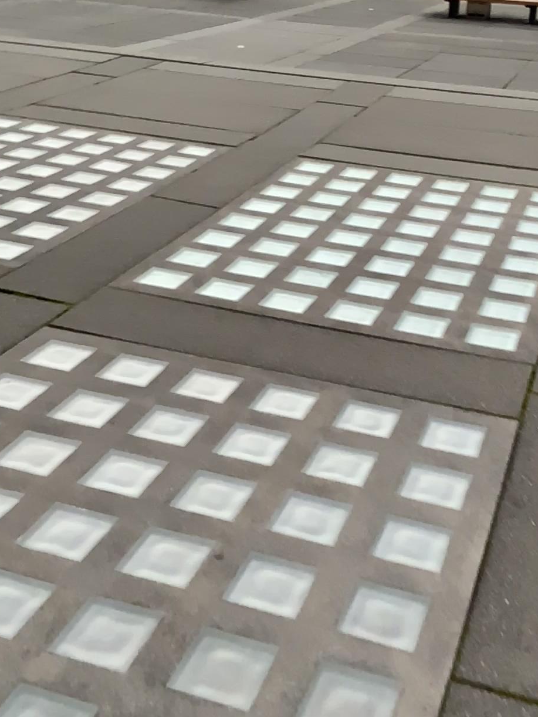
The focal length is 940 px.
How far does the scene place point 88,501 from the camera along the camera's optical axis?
248 cm

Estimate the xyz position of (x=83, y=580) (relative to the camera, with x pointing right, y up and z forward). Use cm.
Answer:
(-42, -51, 220)

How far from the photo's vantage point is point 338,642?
6.65 feet

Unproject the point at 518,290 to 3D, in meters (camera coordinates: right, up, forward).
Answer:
(1.03, 0.28, 3.82)

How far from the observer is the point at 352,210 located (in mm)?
4615

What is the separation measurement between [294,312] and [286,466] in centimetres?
103

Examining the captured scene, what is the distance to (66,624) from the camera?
81.6 inches

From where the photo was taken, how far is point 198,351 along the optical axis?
10.7 feet

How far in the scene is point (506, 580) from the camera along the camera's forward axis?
220 centimetres

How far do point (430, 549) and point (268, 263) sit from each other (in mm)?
1928

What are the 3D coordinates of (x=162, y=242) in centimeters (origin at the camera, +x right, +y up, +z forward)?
(-47, 52, 420)

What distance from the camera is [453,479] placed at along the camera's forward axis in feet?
8.50

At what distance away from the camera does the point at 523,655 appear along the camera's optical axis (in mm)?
1983

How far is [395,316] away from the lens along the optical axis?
3.55m
